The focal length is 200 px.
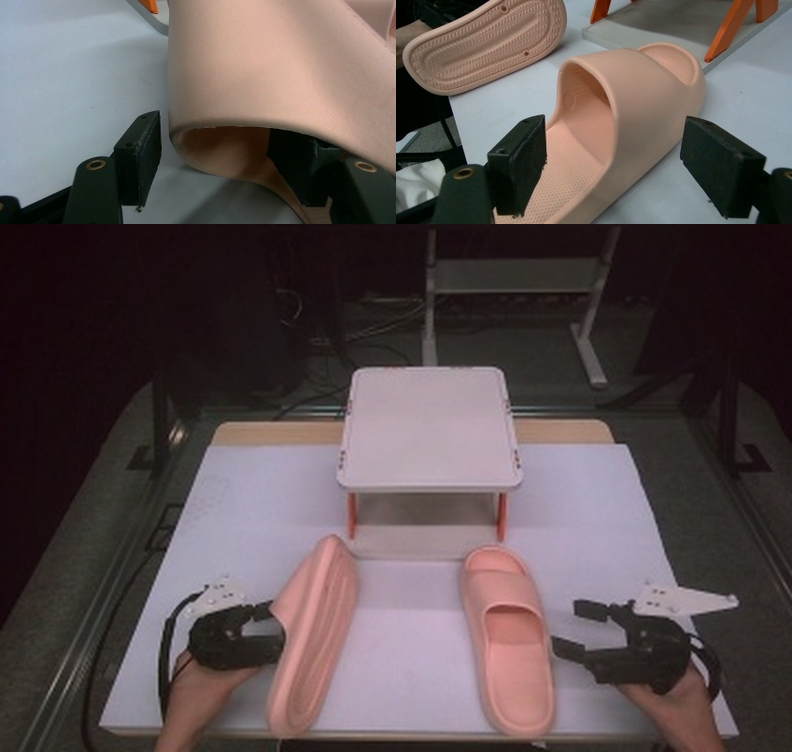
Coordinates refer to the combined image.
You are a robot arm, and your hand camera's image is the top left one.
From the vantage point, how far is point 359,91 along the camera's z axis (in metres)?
0.068

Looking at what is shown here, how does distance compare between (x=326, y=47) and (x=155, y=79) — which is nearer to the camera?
(x=326, y=47)

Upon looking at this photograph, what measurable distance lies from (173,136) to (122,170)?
0.021 meters

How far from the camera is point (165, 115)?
0.493ft

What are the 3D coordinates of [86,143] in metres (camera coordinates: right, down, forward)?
(-0.069, 0.019, 0.124)

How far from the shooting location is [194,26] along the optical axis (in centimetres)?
7.7

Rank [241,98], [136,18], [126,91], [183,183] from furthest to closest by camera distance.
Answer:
[136,18] > [126,91] > [183,183] > [241,98]

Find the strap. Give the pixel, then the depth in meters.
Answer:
(280, 70), 0.067 meters

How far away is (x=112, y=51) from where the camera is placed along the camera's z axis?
179mm

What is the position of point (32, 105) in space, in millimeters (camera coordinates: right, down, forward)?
(-109, -5, 132)

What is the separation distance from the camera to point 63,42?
0.566ft

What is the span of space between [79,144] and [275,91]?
0.117 metres

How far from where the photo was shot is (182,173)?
126mm

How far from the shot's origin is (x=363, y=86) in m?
0.068

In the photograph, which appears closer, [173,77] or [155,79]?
[173,77]

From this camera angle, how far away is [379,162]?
6.4 cm

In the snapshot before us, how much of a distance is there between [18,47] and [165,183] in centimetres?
15.8

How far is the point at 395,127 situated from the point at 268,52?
0.156ft
